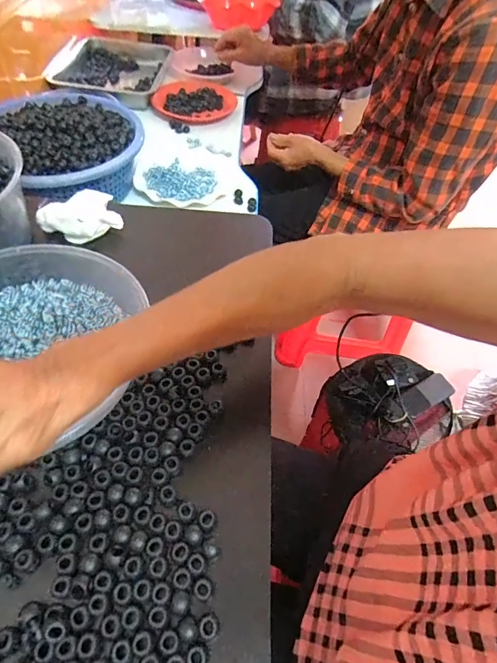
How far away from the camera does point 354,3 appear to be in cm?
121.6

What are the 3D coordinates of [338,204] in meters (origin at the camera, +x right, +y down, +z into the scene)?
(0.192, -0.271, 0.838)

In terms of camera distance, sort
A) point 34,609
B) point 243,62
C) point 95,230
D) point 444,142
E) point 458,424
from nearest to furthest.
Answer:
point 34,609 < point 95,230 < point 444,142 < point 243,62 < point 458,424

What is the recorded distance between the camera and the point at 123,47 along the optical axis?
1110mm

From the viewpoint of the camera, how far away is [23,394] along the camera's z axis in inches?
8.17

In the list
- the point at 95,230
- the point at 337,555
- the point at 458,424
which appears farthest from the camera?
the point at 458,424

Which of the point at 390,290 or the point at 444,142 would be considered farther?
the point at 444,142

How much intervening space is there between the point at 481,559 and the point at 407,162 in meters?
0.685

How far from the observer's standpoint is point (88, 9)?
1.170 m

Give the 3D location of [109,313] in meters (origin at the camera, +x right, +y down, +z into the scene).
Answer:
(-0.142, -0.018, 0.402)

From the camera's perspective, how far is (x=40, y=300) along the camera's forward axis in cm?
40.6

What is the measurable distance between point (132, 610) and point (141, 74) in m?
1.250

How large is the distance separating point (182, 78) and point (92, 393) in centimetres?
107.4

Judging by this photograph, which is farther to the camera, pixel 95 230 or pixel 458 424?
pixel 458 424

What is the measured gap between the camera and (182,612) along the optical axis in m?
0.266

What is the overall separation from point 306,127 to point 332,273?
144.3 cm

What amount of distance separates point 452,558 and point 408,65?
2.491ft

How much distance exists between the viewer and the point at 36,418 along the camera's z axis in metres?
0.209

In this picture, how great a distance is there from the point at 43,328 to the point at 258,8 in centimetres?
114.1

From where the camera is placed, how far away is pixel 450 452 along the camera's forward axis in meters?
0.303

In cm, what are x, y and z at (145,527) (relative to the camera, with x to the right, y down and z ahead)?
(-7.8, 14.8, 29.6)

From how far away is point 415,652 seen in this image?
9.76 inches

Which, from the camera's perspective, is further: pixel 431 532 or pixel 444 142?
pixel 444 142
